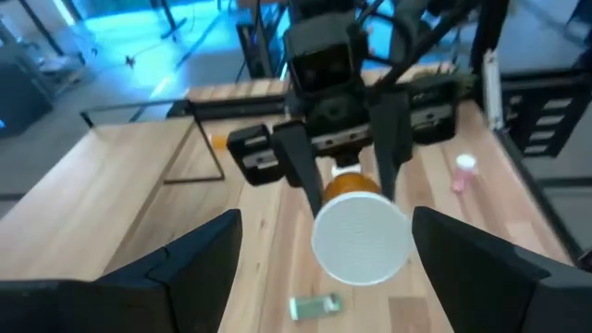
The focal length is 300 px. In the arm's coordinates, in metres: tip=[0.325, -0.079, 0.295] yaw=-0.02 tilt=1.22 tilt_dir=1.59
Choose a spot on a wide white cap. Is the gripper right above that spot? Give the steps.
Wide white cap: pixel (360, 235)
Going straight down, the gripper lands at: (333, 286)
Gap right in the image ~ 0.015 m
Gap up in the image ~ 0.014 m
Image right, in the arm's axes = (cos(yaw), sin(yaw)) = (cos(-0.02), sin(-0.02)) = (1.000, -0.020)
Image up, in the arm's axes = (-sin(yaw), cos(yaw)) = (0.020, 1.000)
Move = gap right * image right + gap up * image up = 0.015 * (1.000, -0.020) + 0.014 * (0.020, 1.000) = (0.015, 0.014) m
New position = tip + move = (0.325, -0.079) + (0.015, 0.014) = (0.340, -0.065) m
Distance to move = sqrt(0.015**2 + 0.014**2) = 0.021 m
Lined up (within 0.02 m)? 0.021 >= 0.02, so no
